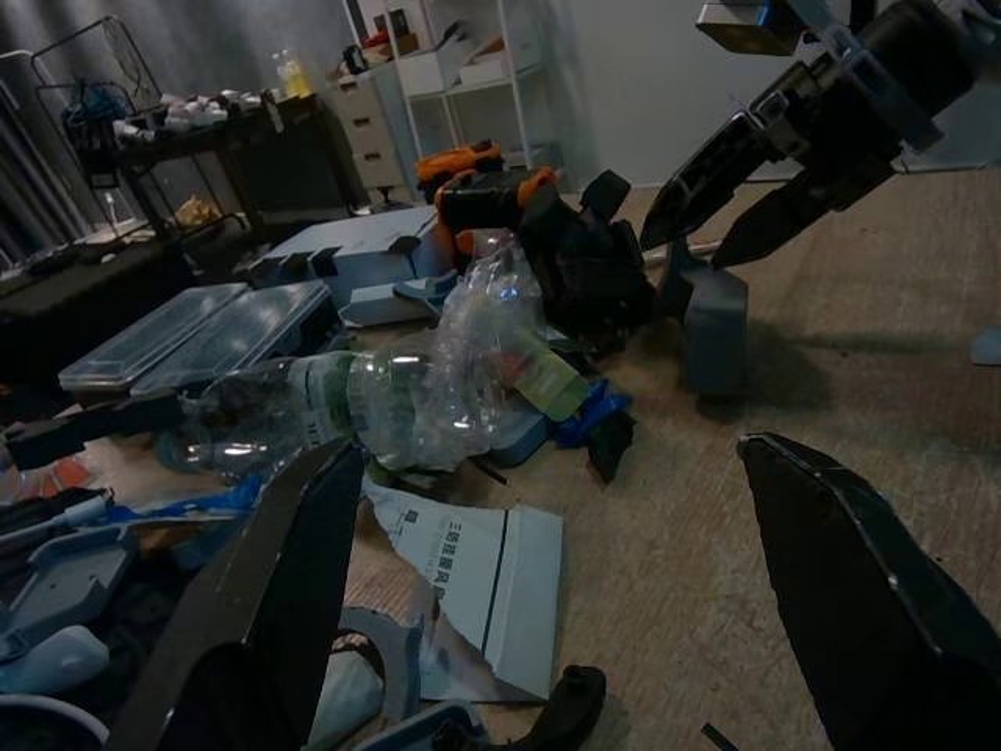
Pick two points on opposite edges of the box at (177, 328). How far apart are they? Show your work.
Actual span ≈ 15.7 cm
Edge pixels: (74, 397), (243, 284)
Span in pixels = √((243 − 74)² + (397 − 284)²) = 203 px
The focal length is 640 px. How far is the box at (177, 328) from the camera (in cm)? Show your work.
Distance = focal length × actual span / span in pixels = 640 × 15.7 / 203 = 49.5 cm
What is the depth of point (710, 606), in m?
0.235
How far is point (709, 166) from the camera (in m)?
0.333
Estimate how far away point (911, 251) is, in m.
0.405
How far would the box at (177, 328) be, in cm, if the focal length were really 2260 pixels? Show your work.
Distance = focal length × actual span / span in pixels = 2260 × 15.7 / 203 = 174.8 cm
